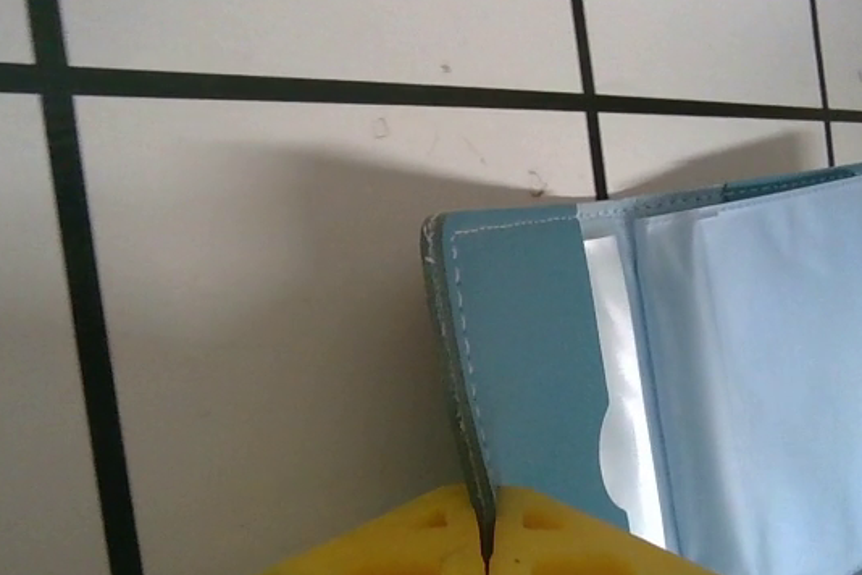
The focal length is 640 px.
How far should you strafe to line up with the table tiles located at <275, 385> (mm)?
Maybe 31 mm left.

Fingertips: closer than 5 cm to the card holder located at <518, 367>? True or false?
True

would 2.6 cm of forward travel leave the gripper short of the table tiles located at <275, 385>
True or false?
False

